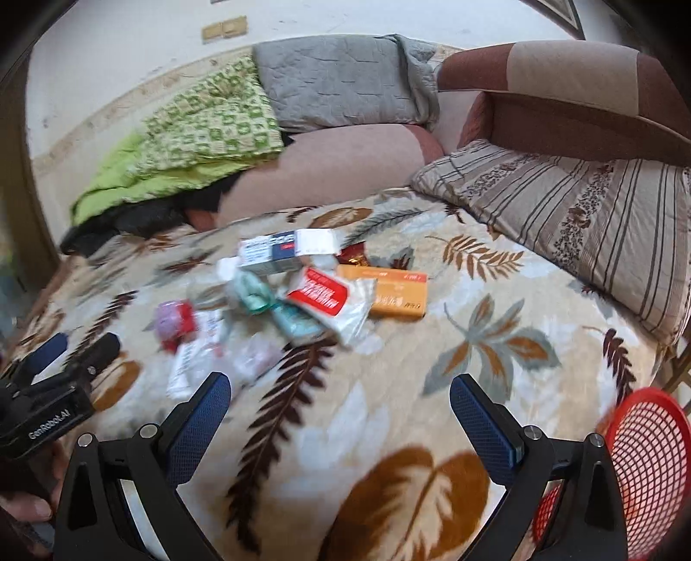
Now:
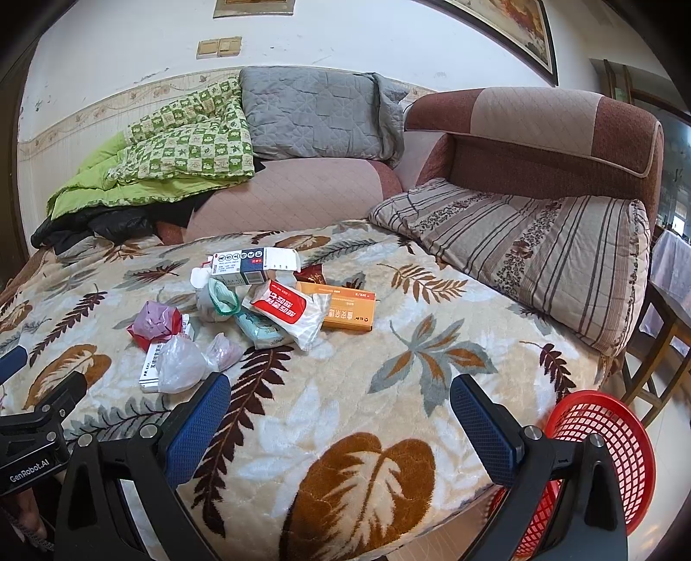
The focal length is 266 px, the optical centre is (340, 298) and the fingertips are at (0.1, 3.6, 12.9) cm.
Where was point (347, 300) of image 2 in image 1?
[396, 284]
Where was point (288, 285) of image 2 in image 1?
[327, 269]
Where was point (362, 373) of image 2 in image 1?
[415, 371]
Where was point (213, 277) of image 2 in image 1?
[241, 269]
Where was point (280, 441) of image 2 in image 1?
[320, 457]
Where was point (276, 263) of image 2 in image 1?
[310, 247]
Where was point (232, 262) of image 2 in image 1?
[261, 250]
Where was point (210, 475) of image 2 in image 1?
[244, 495]
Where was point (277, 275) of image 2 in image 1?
[313, 260]
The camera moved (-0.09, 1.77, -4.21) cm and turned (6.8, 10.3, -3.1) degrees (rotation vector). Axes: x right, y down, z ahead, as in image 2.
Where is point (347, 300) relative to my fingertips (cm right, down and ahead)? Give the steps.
Same point in image 1: (396, 284)
Lens distortion: small
Corrected for the turn = (396, 284) rotated by (-6.8, -10.3, 3.1) degrees = (347, 317)
Parallax in y = 317 − 300 = 17 px
Pixels from centre = 317 − 298 = 19 px
Depth = (focal length × move down − pixels from centre × move ahead) / parallax = (266 × 1.77 − 19 × (-4.21)) / 17 = (470.82 − (-79.99)) / 17 = 550.81 / 17 = 32.4 cm
Right of the camera = (x − centre x) × depth / focal length = (347 − 340) × 32.4 / 266 = 0.9 cm
Down from the camera = (y − centre y) × depth / focal length = (300 − 298) × 32.4 / 266 = 0.2 cm
Offset = (right, down, depth) − fingertips = (0.9, 0.2, 32.4) − (0.1, 3.6, 12.9) = (0.8, -3.4, 19.5) cm
If I closed now, would that point be between the fingertips? no
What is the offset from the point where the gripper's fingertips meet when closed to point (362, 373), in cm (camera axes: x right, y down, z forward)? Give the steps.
Same point in image 1: (415, 371)
Lens distortion: small
Corrected for the turn = (415, 371) rotated by (-6.8, -10.3, 3.1) degrees = (362, 406)
Parallax in y = 406 − 373 = 33 px
Pixels from centre = 406 − 298 = 108 px
Depth = (focal length × move down − pixels from centre × move ahead) / parallax = (266 × 1.77 − 108 × (-4.21)) / 33 = (470.82 − (-454.68)) / 33 = 925.5 / 33 = 28.0 cm
Right of the camera ≈ 2.4 cm
Down from the camera ≈ 8.2 cm
Offset = (right, down, depth) − fingertips = (2.4, 8.2, 28.0) − (0.1, 3.6, 12.9) = (2.3, 4.6, 15.1) cm
If I closed now, would that point be between the fingertips? no
